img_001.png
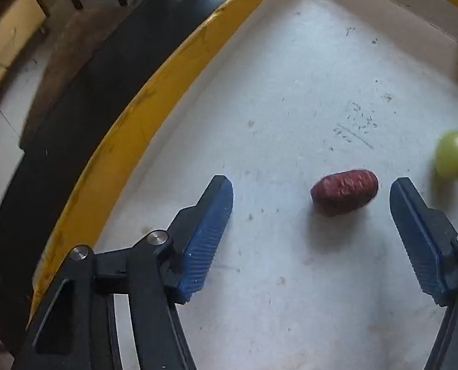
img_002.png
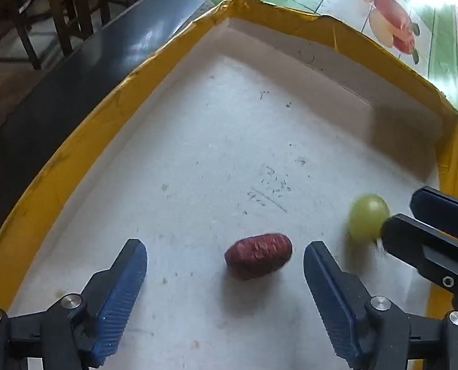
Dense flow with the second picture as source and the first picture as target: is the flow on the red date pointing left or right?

right

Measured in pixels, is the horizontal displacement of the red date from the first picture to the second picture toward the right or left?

left

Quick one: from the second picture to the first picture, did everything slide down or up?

up

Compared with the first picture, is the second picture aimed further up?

yes

